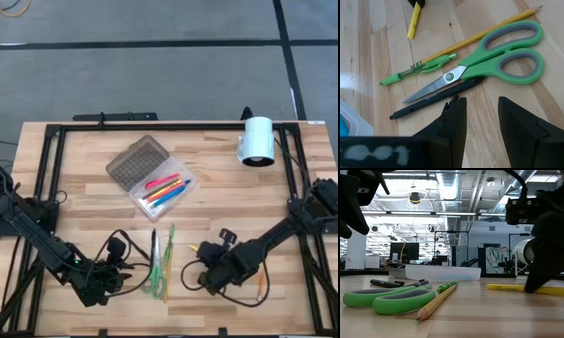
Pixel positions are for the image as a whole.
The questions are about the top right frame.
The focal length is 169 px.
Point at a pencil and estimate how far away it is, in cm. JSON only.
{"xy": [478, 36], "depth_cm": 21.4}
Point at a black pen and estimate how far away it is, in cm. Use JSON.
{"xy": [436, 98], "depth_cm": 20.7}
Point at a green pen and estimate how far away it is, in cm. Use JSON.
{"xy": [418, 70], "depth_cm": 23.9}
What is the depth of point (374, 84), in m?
0.279
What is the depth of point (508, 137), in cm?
8.7
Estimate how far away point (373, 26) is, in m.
0.341
